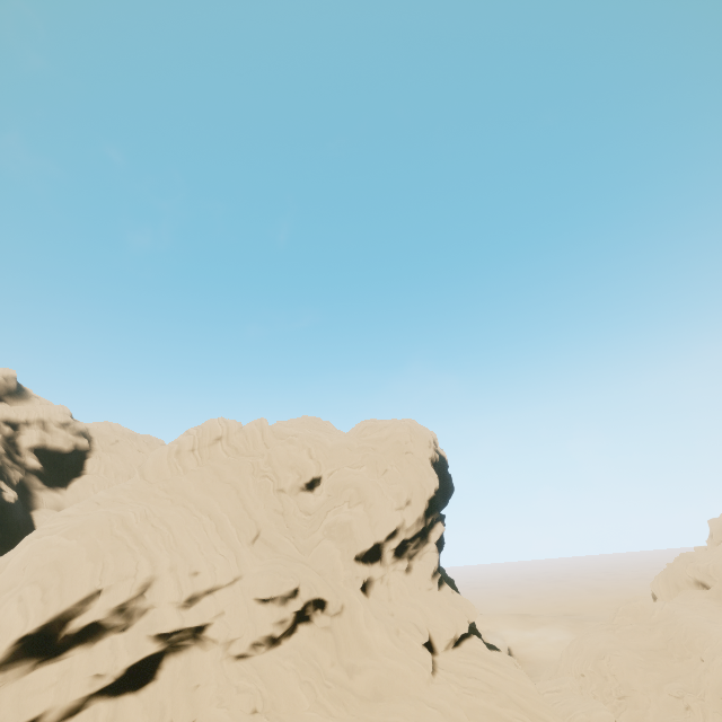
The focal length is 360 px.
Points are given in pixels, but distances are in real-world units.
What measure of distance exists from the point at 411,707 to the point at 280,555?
14393 mm

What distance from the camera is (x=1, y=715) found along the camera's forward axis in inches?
849

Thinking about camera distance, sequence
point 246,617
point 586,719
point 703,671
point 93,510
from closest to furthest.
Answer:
point 246,617 < point 93,510 < point 586,719 < point 703,671

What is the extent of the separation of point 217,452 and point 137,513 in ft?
41.5

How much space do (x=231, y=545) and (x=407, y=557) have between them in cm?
1584

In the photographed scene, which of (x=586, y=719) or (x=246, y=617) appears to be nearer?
(x=246, y=617)

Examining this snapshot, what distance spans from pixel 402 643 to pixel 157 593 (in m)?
18.5

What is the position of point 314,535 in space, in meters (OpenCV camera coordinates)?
(-4.36, 16.22, 33.59)

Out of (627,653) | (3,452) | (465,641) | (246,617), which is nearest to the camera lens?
(246,617)

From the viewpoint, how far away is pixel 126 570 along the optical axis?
26.0 m

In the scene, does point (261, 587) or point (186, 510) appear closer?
point (261, 587)

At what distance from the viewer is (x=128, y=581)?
25.8 metres

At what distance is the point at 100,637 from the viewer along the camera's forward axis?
2483cm

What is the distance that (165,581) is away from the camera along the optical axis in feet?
87.2

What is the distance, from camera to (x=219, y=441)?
43438mm

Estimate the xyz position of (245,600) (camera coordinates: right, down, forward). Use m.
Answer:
(-9.03, 18.73, 28.20)

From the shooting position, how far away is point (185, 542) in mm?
29719

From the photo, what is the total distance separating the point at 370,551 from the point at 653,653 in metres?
63.5

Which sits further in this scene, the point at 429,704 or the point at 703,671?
the point at 703,671

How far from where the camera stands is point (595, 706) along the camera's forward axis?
39.5 metres

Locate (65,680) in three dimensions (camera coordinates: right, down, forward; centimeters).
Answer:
(-1894, 2053, 2317)

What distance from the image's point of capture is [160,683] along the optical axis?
24.4 m

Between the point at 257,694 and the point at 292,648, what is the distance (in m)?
3.37
